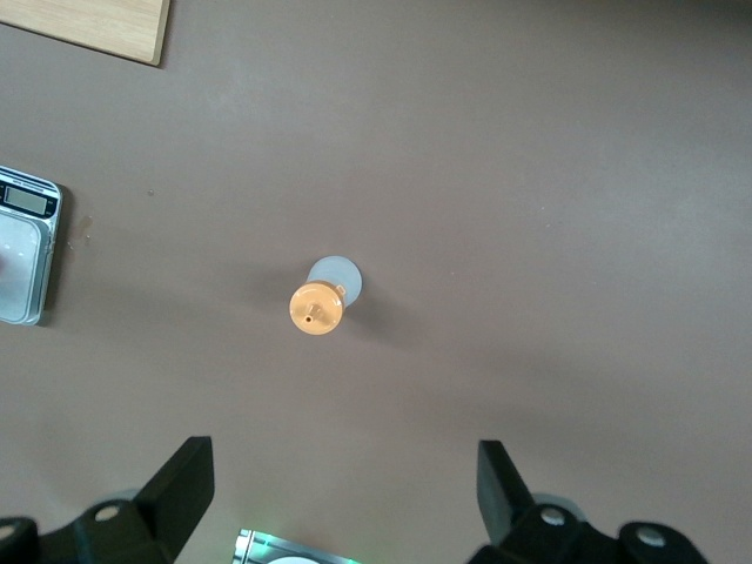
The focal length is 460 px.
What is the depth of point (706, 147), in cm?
55.2
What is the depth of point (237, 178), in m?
0.591
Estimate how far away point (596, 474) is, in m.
0.638
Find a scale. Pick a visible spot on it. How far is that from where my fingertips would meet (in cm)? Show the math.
Where the fingertips would meet: pixel (349, 449), depth ≈ 16.4 cm
Scale: pixel (29, 199), depth ≈ 59.1 cm
Ahead = object depth − fingertip depth = 59.1 − 16.4 = 42.7 cm
Right of the fingertips ≈ -44.8 cm
Down from the fingertips ≈ -17.1 cm
Distance = √(ahead² + right² + down²) = √(42.7² + (-44.8)² + (-17.1)²) = 64.2 cm
